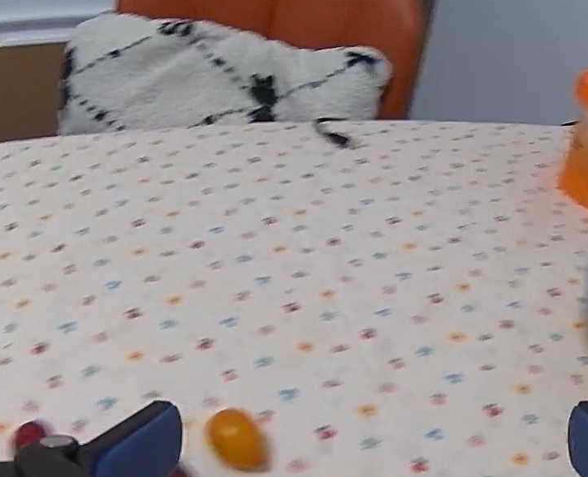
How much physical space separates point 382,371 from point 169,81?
0.626 m

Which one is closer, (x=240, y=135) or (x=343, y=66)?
(x=240, y=135)

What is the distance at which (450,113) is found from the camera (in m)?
1.782

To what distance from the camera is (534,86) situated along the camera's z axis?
1.404m

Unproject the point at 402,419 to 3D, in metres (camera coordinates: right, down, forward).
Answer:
(0.052, 0.089, 0.284)

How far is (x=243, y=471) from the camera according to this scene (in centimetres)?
25.2

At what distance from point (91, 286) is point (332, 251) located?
155 mm

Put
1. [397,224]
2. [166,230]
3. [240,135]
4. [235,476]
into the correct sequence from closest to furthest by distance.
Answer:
[235,476] < [166,230] < [397,224] < [240,135]

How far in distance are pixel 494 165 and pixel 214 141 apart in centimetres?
25.2

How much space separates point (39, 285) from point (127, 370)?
0.089 meters

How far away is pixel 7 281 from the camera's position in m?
0.335

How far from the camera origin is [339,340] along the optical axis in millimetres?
327

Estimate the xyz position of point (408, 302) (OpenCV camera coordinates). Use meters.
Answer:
(0.068, 0.039, 0.359)

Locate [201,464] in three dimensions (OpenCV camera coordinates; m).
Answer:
(-0.043, 0.099, 0.253)

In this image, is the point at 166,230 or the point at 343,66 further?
the point at 343,66

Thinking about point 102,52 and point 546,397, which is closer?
point 546,397

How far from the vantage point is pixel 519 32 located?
143.3 centimetres

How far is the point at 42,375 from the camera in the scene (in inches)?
11.14

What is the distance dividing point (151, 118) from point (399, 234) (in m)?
0.511

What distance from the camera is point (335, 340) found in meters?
0.326

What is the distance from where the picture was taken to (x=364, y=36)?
2.918 feet

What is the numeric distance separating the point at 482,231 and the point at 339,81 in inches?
18.49

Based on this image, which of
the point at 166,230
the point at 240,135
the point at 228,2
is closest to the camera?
the point at 166,230
